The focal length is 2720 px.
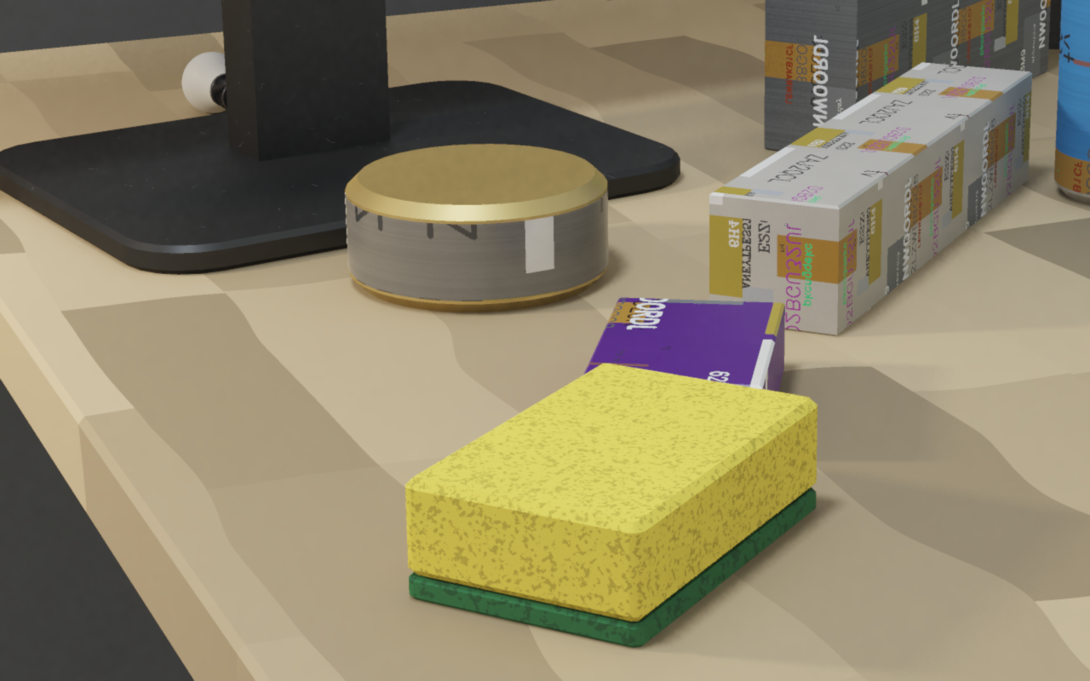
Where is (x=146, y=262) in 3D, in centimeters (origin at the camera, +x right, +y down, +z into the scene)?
(-13.2, -2.6, 89.9)

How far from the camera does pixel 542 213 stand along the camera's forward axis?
2.777ft

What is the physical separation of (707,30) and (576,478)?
2.128 feet

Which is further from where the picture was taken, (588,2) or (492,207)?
(588,2)

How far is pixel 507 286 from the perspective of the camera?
84.8 centimetres

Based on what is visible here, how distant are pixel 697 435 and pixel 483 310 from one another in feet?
0.672

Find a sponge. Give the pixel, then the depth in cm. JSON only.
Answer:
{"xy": [612, 502], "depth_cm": 61.8}

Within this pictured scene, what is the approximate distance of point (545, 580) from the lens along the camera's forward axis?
2.039 ft

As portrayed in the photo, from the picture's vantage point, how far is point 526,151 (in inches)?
35.62

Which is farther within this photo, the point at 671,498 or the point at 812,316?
the point at 812,316

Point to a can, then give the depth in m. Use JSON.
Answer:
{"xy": [477, 227], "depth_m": 0.841}

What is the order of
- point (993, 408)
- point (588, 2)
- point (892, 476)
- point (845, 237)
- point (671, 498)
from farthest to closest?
point (588, 2) → point (845, 237) → point (993, 408) → point (892, 476) → point (671, 498)

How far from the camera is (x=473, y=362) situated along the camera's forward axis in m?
0.808

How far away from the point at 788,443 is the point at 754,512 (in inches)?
0.88

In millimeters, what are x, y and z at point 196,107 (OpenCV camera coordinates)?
(-142, -95, 1111)

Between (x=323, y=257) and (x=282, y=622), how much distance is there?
298 millimetres

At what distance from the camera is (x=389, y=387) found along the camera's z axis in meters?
0.788

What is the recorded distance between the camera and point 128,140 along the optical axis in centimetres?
103.2

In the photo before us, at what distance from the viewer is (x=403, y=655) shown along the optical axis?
614 millimetres
